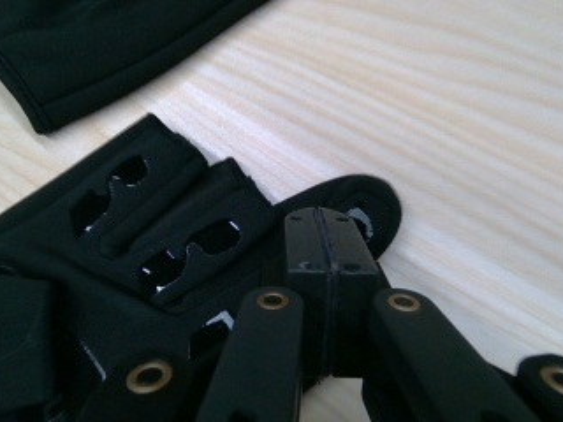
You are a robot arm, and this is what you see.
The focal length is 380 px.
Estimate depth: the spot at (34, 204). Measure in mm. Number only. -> 103
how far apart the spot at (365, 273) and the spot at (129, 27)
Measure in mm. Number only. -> 132
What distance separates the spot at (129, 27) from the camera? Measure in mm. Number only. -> 145
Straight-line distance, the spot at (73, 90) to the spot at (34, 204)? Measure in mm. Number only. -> 55
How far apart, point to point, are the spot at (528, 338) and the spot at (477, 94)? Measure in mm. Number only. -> 88
